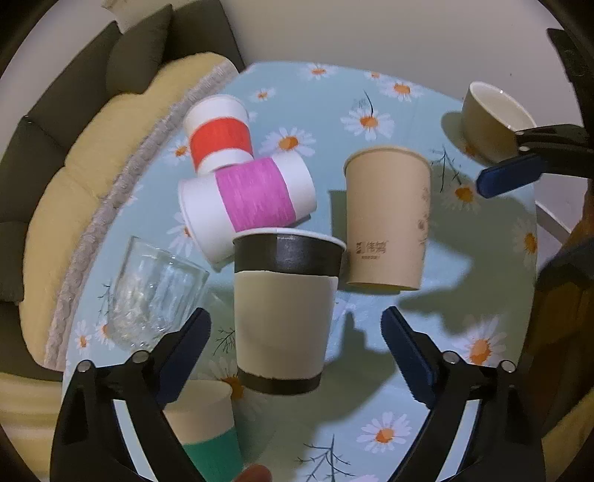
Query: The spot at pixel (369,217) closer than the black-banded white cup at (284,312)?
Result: No.
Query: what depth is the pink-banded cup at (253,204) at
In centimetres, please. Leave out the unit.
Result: 14.9
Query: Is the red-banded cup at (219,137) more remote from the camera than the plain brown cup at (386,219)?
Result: Yes.
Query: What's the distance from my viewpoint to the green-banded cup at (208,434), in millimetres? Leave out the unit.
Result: 100
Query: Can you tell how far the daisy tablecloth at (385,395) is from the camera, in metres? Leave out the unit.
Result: 0.139
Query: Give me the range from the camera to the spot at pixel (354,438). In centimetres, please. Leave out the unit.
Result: 13.0
